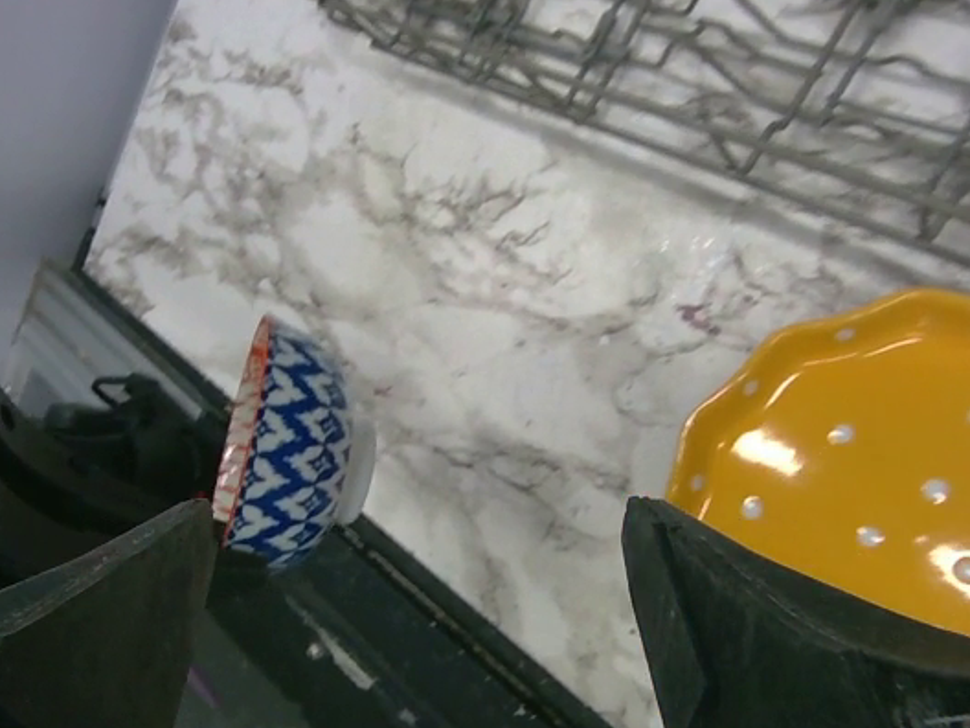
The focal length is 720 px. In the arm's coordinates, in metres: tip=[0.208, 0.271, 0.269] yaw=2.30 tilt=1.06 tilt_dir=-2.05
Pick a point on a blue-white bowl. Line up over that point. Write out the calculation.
Blue-white bowl: at (300, 455)
Where the gripper would land: (712, 493)
Gap right in the picture ≈ -0.104 m
Gap up in the picture ≈ 0.018 m
Picture right, in the arm's axes = (cos(yaw), sin(yaw)) = (cos(2.30), sin(2.30)) = (-0.666, 0.746)
Picture up, in the arm's axes = (-sin(yaw), cos(yaw)) = (-0.746, -0.666)
Move = gap right × picture right + gap up × picture up = -0.104 × (-0.666, 0.746) + 0.018 × (-0.746, -0.666) = (0.056, -0.090) m
Goal = tip + move = (0.208, 0.271) + (0.056, -0.090) = (0.264, 0.181) m
Distance to move = √(0.056² + (-0.090)²) = 0.106 m
Already lined up (within 0.02 m)? 0.106 ≥ 0.02, so no
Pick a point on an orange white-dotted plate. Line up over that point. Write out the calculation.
Orange white-dotted plate: at (862, 455)
Where the gripper would land: (712, 493)
Gap right in the picture ≈ 0.069 m
Gap up in the picture ≈ 0.016 m
Picture right, in the arm's axes = (cos(yaw), sin(yaw)) = (cos(2.30), sin(2.30)) = (-0.666, 0.746)
Picture up, in the arm's axes = (-sin(yaw), cos(yaw)) = (-0.746, -0.666)
Move = gap right × picture right + gap up × picture up = 0.069 × (-0.666, 0.746) + 0.016 × (-0.746, -0.666) = (-0.058, 0.041) m
Goal = tip + move = (0.208, 0.271) + (-0.058, 0.041) = (0.150, 0.312) m
Distance to move = √((-0.058)² + 0.041²) = 0.071 m
Already lined up (within 0.02 m)? 0.071 ≥ 0.02, so no
